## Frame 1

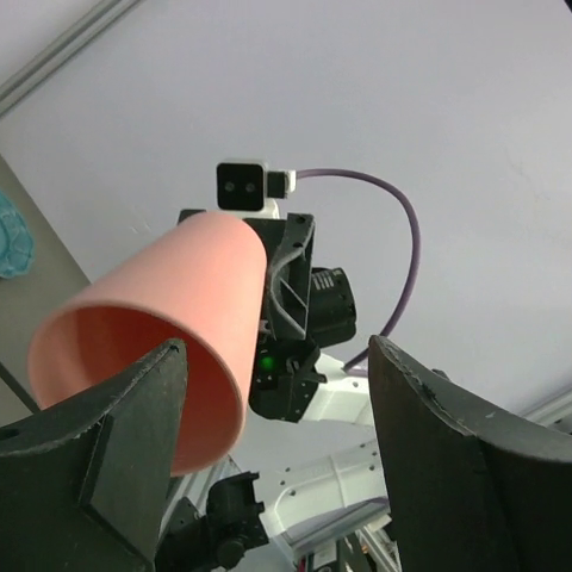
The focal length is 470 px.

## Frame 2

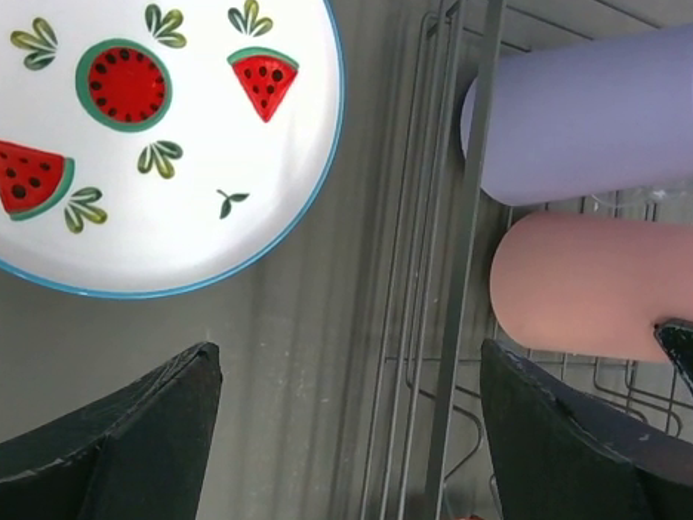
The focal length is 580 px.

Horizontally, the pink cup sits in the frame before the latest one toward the left.
